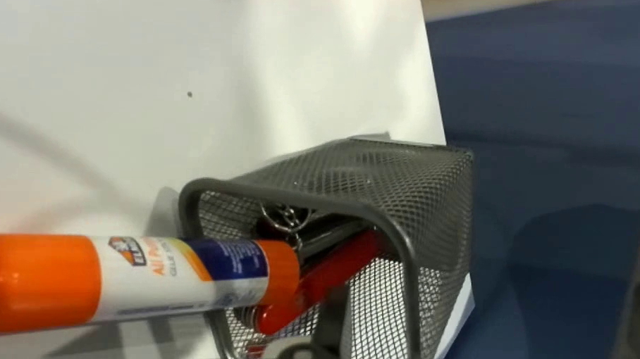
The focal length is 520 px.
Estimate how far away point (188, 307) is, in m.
0.17
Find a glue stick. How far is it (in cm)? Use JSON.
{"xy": [46, 281], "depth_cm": 13.1}
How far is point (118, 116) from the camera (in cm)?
17.1
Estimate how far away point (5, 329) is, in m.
0.13
